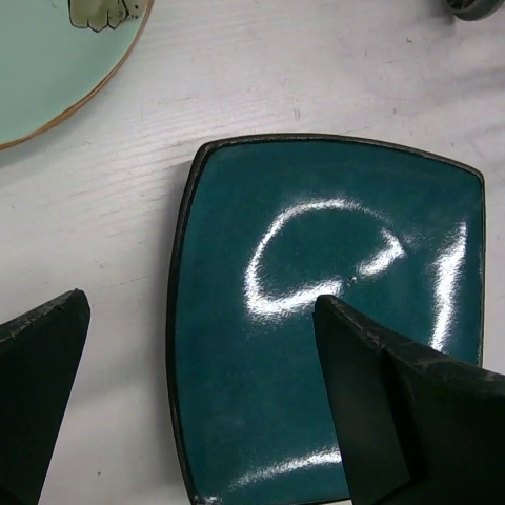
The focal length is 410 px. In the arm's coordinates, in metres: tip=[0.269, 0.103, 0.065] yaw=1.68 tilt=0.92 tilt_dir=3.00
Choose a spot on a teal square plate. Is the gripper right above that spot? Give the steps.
Teal square plate: pixel (290, 220)
Going straight down, the gripper lands at: (177, 294)
Gap right in the picture ≈ 0.056 m
Gap up in the picture ≈ 0.034 m
Picture right, in the arm's axes = (cos(yaw), sin(yaw)) = (cos(1.68), sin(1.68)) = (-0.109, 0.994)
Picture up, in the arm's axes = (-sin(yaw), cos(yaw)) = (-0.994, -0.109)
Move = gap right * picture right + gap up * picture up = 0.056 * (-0.109, 0.994) + 0.034 * (-0.994, -0.109) = (-0.040, 0.052) m
Goal = tip + move = (0.269, 0.103) + (-0.040, 0.052) = (0.229, 0.155) m
Length of the move = sqrt((-0.040)^2 + 0.052^2) = 0.066 m
Lined up (within 0.02 m)? 0.066 >= 0.02, so no
